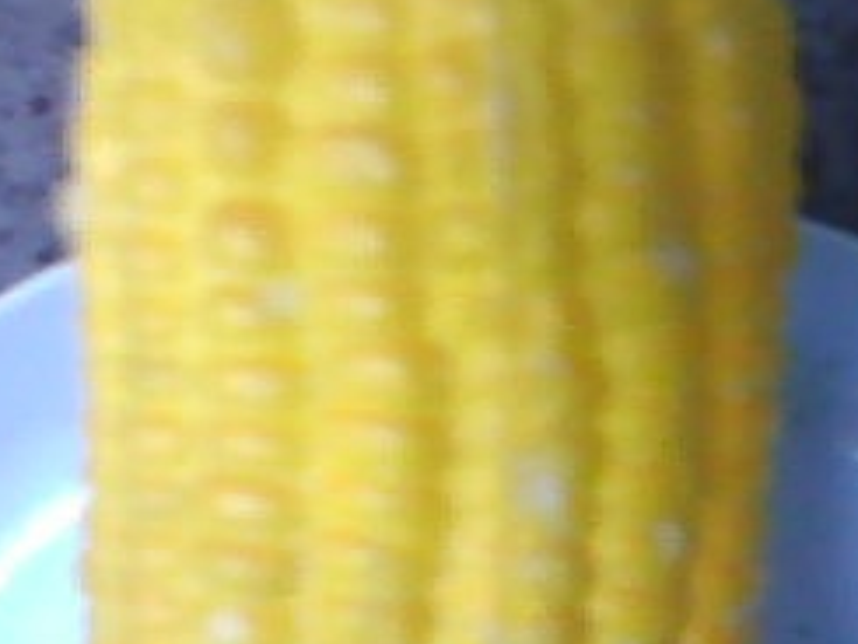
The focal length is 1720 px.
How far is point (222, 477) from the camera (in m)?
0.105
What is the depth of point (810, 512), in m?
0.160
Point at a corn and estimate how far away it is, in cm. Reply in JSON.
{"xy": [436, 208], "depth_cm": 10.1}
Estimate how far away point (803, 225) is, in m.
0.149
